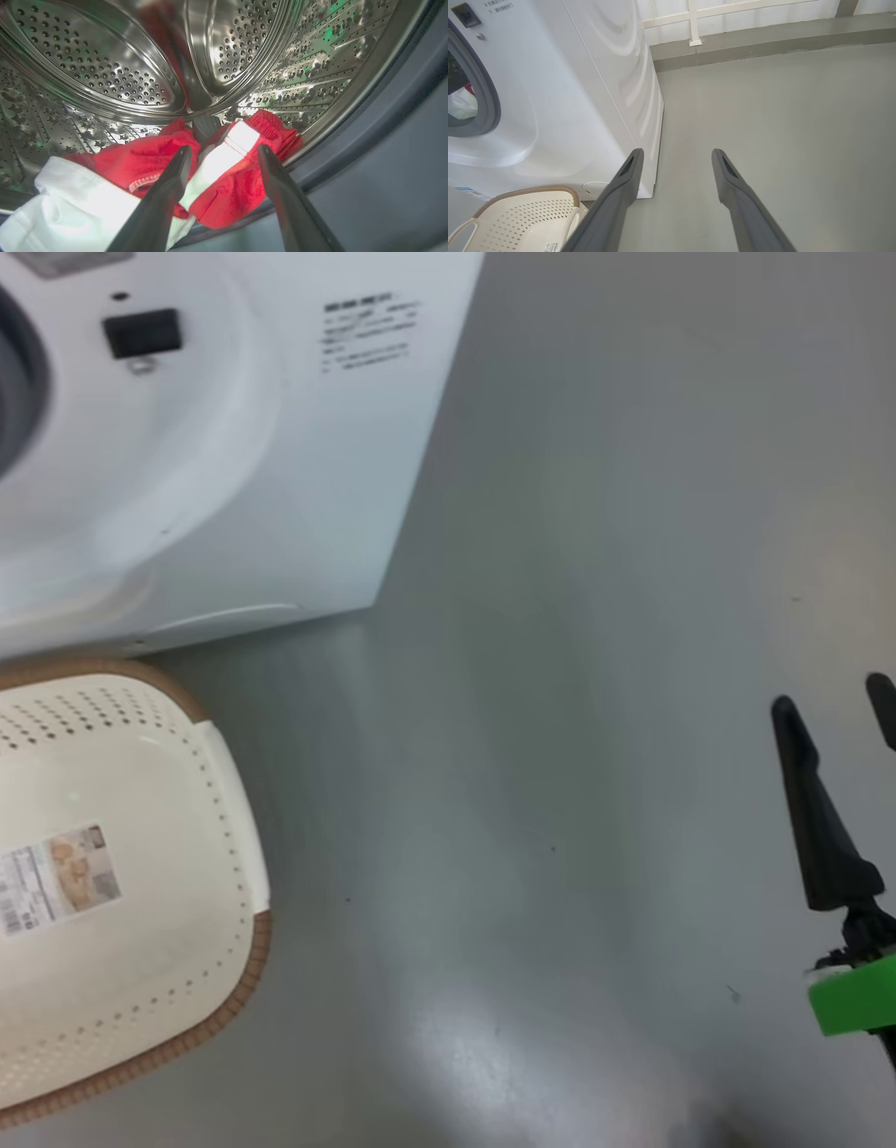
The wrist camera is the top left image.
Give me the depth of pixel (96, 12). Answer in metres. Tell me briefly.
Around 0.276 m.
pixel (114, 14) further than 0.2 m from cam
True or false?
True
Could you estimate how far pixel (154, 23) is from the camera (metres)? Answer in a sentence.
Pixel (154, 23) sits about 0.302 m away.
